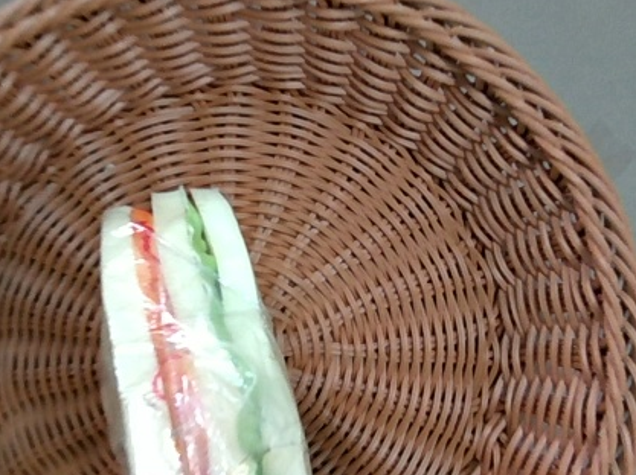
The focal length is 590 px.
Q: If the photo were rotated 360 degrees, which side would the sandwich located at column 199, row 398 end up on, right or left?
A: left
Q: Cutting the print down the middle and keeping only the left piece, would you still have most of the basket located at column 430, row 210?
A: no
Q: Would the part of the basket located at column 430, row 210 be in the half of this photo touching the neighbouring image if the neighbour went on the left?
A: no
Q: Which side border of the image, right or left, has more space between it and the sandwich located at column 199, row 398?
A: right
